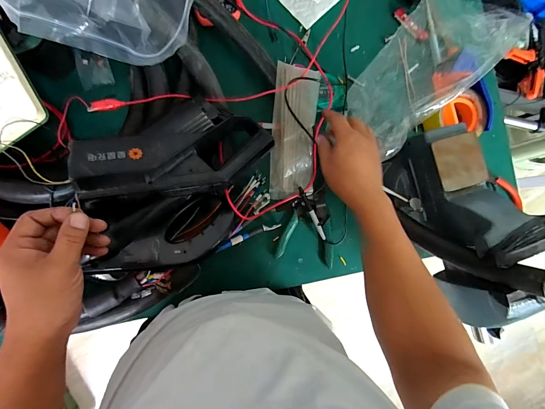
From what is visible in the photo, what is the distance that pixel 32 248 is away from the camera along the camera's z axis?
0.891 feet

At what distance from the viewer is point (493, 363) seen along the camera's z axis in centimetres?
149.8

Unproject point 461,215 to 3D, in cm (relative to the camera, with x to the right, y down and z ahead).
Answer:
(26.0, 1.5, 39.6)

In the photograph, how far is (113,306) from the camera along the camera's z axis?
43.2 centimetres

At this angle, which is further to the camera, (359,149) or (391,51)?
(391,51)

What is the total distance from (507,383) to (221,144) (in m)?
1.94

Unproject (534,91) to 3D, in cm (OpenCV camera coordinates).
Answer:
(61.6, -26.7, 67.8)

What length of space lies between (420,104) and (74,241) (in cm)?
54.2

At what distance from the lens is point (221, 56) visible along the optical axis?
535 millimetres

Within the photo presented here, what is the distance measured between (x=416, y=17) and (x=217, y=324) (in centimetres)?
62.7

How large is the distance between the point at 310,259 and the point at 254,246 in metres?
0.10

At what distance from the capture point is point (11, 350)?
0.810 feet

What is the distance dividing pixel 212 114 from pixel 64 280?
0.876ft

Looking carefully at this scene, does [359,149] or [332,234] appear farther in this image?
[332,234]

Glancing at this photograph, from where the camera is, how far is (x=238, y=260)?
0.50 metres

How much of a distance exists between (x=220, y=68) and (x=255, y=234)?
321 mm

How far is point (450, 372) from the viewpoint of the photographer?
280mm

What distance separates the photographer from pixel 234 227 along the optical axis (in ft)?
1.50

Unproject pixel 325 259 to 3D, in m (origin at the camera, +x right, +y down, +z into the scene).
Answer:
(0.094, 0.098, 0.511)

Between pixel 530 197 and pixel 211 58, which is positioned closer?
pixel 211 58

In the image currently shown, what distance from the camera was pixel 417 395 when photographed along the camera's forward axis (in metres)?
0.29

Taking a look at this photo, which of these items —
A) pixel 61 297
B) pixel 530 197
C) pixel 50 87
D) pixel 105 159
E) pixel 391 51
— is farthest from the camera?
pixel 530 197

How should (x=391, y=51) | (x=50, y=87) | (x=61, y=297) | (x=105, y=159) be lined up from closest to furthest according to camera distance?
1. (x=61, y=297)
2. (x=105, y=159)
3. (x=50, y=87)
4. (x=391, y=51)
